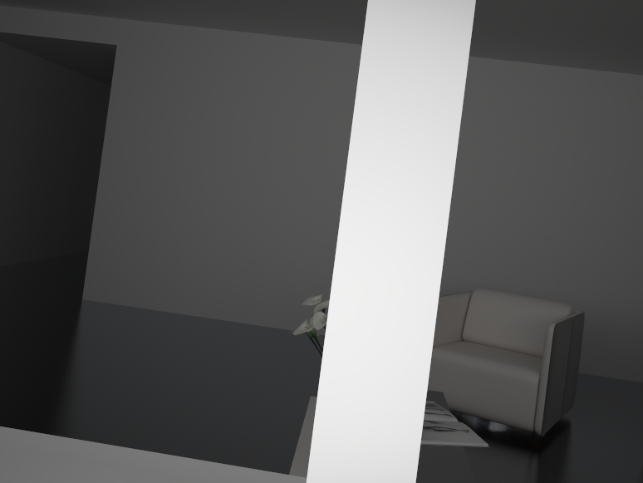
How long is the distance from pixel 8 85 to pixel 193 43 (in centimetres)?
229

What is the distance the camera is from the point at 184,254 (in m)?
6.40

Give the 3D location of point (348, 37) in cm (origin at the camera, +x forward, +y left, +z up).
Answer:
(594, -22, 169)

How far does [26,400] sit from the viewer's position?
3703 mm

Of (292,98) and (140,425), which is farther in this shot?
(292,98)

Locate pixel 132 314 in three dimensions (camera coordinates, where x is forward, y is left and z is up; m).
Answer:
(6.13, 1.56, -0.60)

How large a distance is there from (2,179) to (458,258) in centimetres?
468

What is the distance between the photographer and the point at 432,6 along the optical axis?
535mm

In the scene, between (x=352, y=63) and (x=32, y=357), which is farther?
(x=352, y=63)

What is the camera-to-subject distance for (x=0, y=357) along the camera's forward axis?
438 centimetres

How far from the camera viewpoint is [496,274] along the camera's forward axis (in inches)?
242

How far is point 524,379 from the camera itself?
4.06 metres

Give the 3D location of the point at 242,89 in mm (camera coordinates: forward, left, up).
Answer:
(6271, 690, 1320)

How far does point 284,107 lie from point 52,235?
4043mm

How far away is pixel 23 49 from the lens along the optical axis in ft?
24.2

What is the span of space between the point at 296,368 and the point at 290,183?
1.84m

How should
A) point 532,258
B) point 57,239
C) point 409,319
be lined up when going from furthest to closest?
point 57,239 > point 532,258 > point 409,319

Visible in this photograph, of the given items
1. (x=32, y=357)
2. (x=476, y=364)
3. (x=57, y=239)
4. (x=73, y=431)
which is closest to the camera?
(x=73, y=431)

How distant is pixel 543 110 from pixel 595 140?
486mm

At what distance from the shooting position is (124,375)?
4351 mm

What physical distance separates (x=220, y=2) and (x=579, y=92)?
3.03m

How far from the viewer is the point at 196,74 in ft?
20.7
